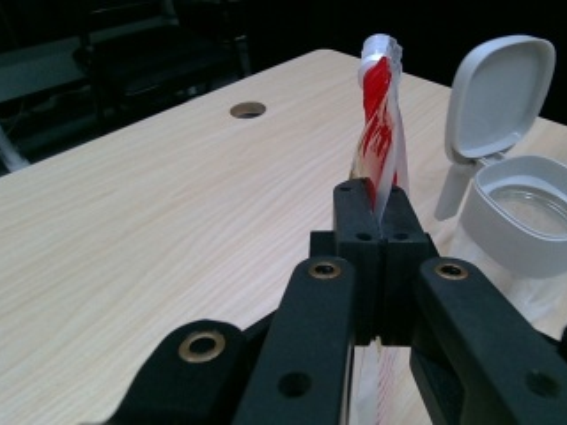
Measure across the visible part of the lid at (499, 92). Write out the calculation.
True span ≈ 7.7 cm
Endpoints: (487, 154), (511, 36)
Span in pixels = √((511 − 487)² + (154 − 36)²) = 120 px
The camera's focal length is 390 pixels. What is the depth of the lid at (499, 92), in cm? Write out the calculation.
Distance = focal length × true span ÷ span in pixels = 390 × 7.7 ÷ 120 = 25.0 cm
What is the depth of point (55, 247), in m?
0.34
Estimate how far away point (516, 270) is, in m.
0.24
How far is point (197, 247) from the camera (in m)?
0.34
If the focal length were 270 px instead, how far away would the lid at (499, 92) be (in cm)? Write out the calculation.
Distance = focal length × true span ÷ span in pixels = 270 × 7.7 ÷ 120 = 17.3 cm
